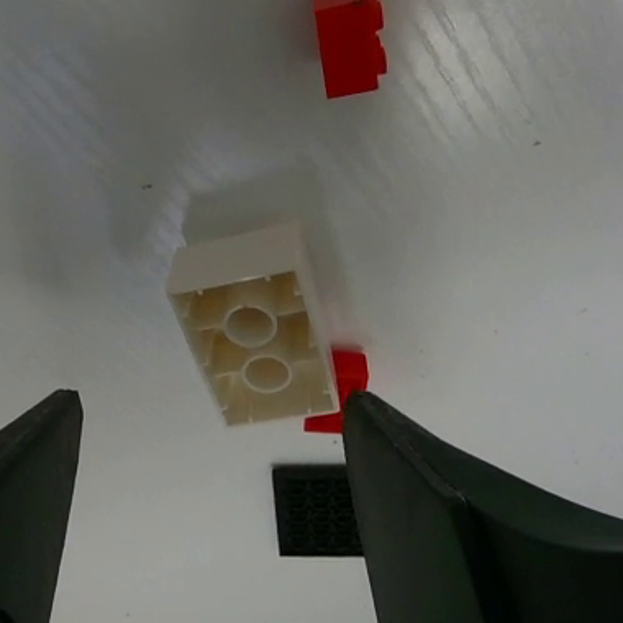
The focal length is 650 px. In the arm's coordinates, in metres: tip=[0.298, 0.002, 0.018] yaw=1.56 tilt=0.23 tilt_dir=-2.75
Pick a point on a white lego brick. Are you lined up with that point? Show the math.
White lego brick: pixel (240, 291)
Going straight down, the gripper lands at: (216, 360)
Error right in the picture ≈ 0.005 m
Error up in the picture ≈ 0.020 m
Picture right, in the arm's axes = (cos(yaw), sin(yaw)) = (cos(1.56), sin(1.56)) = (0.011, 1.000)
Picture up, in the arm's axes = (-sin(yaw), cos(yaw)) = (-1.000, 0.011)
Move = error right × picture right + error up × picture up = 0.005 × (0.011, 1.000) + 0.020 × (-1.000, 0.011) = (-0.020, 0.005) m
New position = tip + move = (0.298, 0.002) + (-0.020, 0.005) = (0.278, 0.007) m
Length of the move = √((-0.020)² + 0.005²) = 0.021 m
Lined up (within 0.02 m)? 0.021 ≥ 0.02, so no
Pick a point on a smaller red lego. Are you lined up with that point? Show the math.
Smaller red lego: pixel (350, 361)
Going straight down, the gripper lands at: (216, 360)
Error right in the picture ≈ 0.035 m
Error up in the picture ≈ -0.014 m
Picture right, in the arm's axes = (cos(yaw), sin(yaw)) = (cos(1.56), sin(1.56)) = (0.011, 1.000)
Picture up, in the arm's axes = (-sin(yaw), cos(yaw)) = (-1.000, 0.011)
Move = error right × picture right + error up × picture up = 0.035 × (0.011, 1.000) + (-0.014) × (-1.000, 0.011) = (0.014, 0.035) m
New position = tip + move = (0.298, 0.002) + (0.014, 0.035) = (0.312, 0.037) m
Length of the move = √(0.014² + 0.035²) = 0.038 m
Lined up (within 0.02 m)? 0.038 ≥ 0.02, so no
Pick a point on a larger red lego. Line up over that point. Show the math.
Larger red lego: pixel (350, 12)
Going straight down, the gripper lands at: (216, 360)
Error right in the picture ≈ 0.023 m
Error up in the picture ≈ 0.081 m
Picture right, in the arm's axes = (cos(yaw), sin(yaw)) = (cos(1.56), sin(1.56)) = (0.011, 1.000)
Picture up, in the arm's axes = (-sin(yaw), cos(yaw)) = (-1.000, 0.011)
Move = error right × picture right + error up × picture up = 0.023 × (0.011, 1.000) + 0.081 × (-1.000, 0.011) = (-0.081, 0.024) m
New position = tip + move = (0.298, 0.002) + (-0.081, 0.024) = (0.217, 0.026) m
Length of the move = √((-0.081)² + 0.024²) = 0.084 m
Lined up before moving (within 0.02 m)? 0.084 ≥ 0.02, so no
